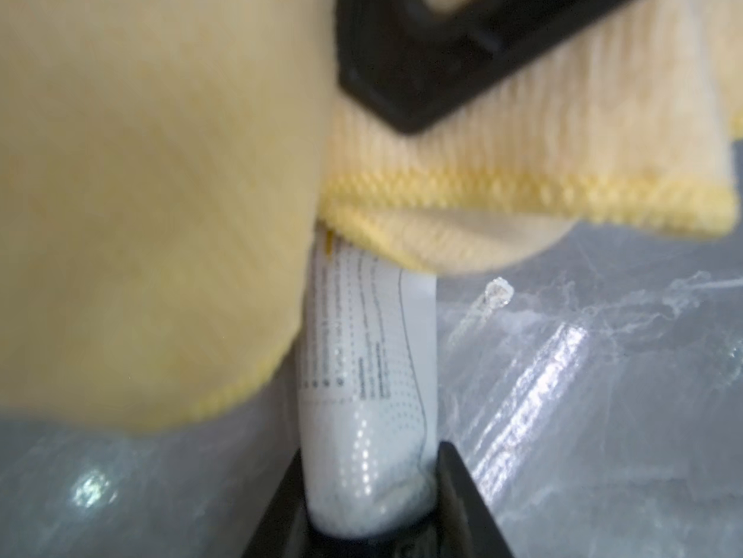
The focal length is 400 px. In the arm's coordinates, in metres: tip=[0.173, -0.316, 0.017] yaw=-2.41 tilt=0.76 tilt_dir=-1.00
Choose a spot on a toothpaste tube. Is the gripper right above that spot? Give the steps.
Toothpaste tube: pixel (368, 382)
Spot straight below the gripper: (377, 464)
Error right in the image ~ -0.004 m
Error up in the image ~ 0.018 m
Image right, in the arm's axes = (cos(yaw), sin(yaw)) = (cos(-2.41), sin(-2.41)) = (-0.744, -0.668)
Image up, in the arm's axes = (-sin(yaw), cos(yaw)) = (0.668, -0.744)
Move = error right * image right + error up * image up = -0.004 * (-0.744, -0.668) + 0.018 * (0.668, -0.744) = (0.015, -0.011) m
Target = tip + move = (0.173, -0.316) + (0.015, -0.011) = (0.188, -0.327) m
Distance to move = sqrt(0.015**2 + (-0.011)**2) = 0.019 m
Lined up (within 0.02 m)? 0.019 < 0.02, so yes
